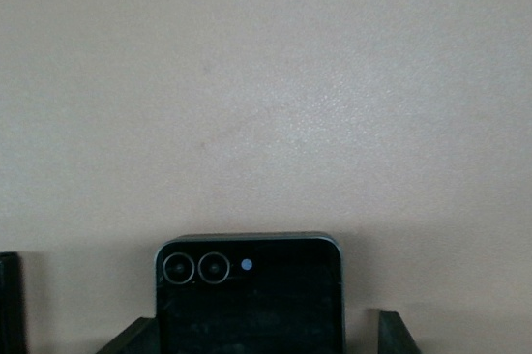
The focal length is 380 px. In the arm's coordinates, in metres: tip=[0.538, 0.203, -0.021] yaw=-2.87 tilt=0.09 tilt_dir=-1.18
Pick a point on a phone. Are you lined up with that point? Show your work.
Phone: pixel (249, 305)
Spot straight below the gripper: (268, 320)
Error right in the image: about -0.005 m
Error up in the image: about 0.015 m
Image right, in the arm's axes = (cos(yaw), sin(yaw)) = (cos(-2.87), sin(-2.87)) = (-0.963, -0.268)
Image up, in the arm's axes = (-sin(yaw), cos(yaw)) = (0.268, -0.963)
Move = error right * image right + error up * image up = -0.005 * (-0.963, -0.268) + 0.015 * (0.268, -0.963) = (0.009, -0.013) m
Goal = tip + move = (0.538, 0.203) + (0.009, -0.013) = (0.547, 0.190) m
Length of the move = sqrt(0.009^2 + (-0.013)^2) = 0.016 m
Lined up (within 0.02 m)? 0.016 < 0.02, so yes
